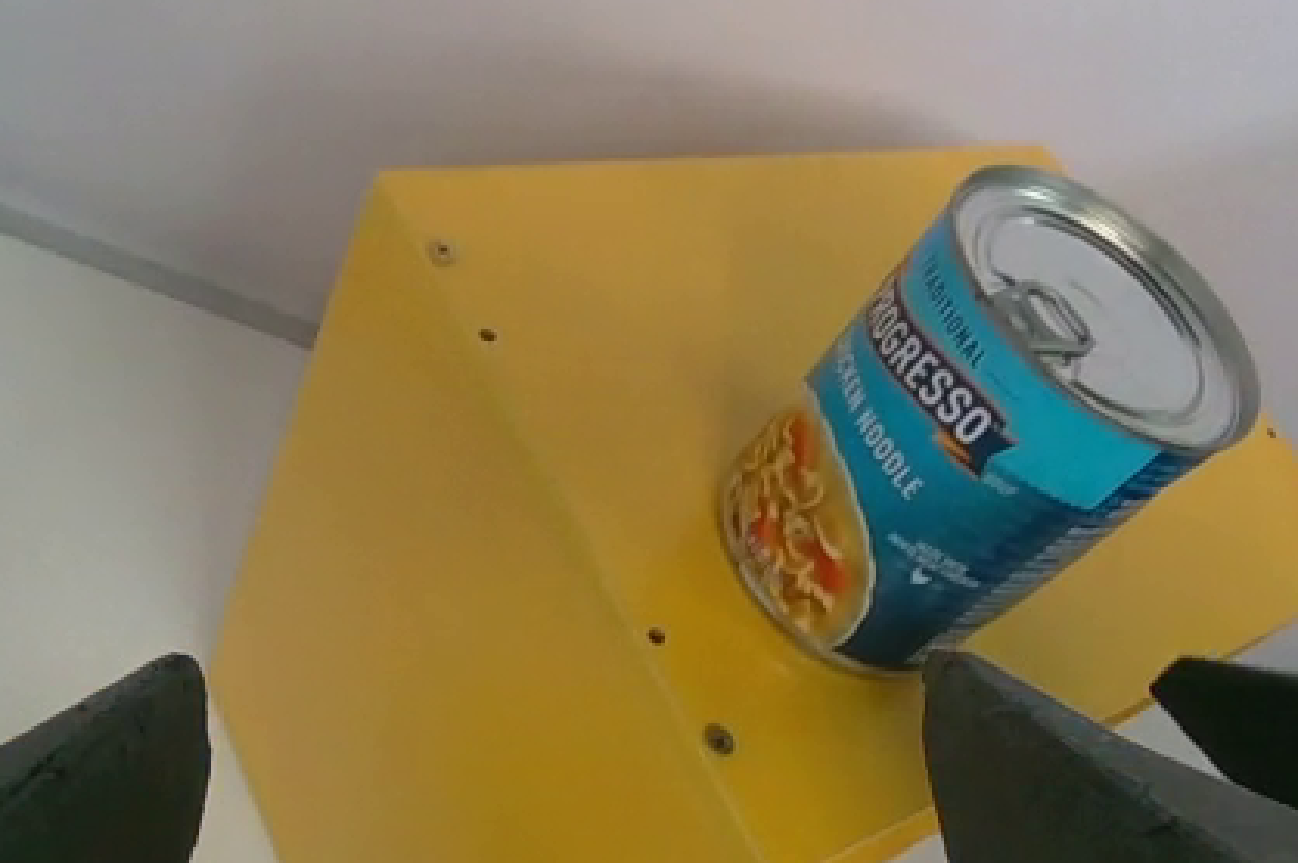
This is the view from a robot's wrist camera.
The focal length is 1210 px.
For my lab report, what is the width of the small can? Answer in a sentence. A grasp on the small can requires a jaw opening of about 7.6 centimetres.
Estimate the actual length of the small can. Answer in a sentence. Tip to tip, the small can measures about 13.5 centimetres.
